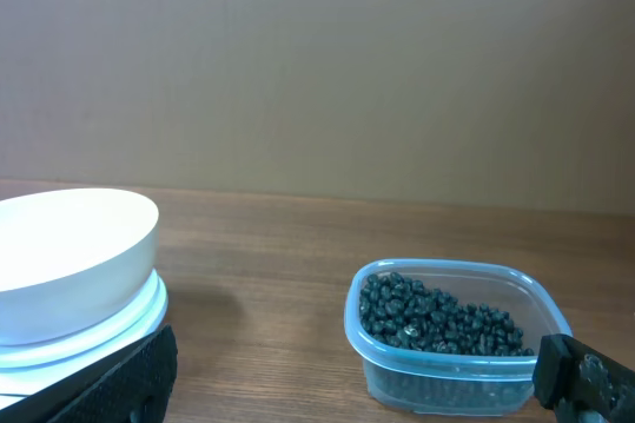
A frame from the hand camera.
fingertips to the white bowl @ 72,236 (cm) = 39
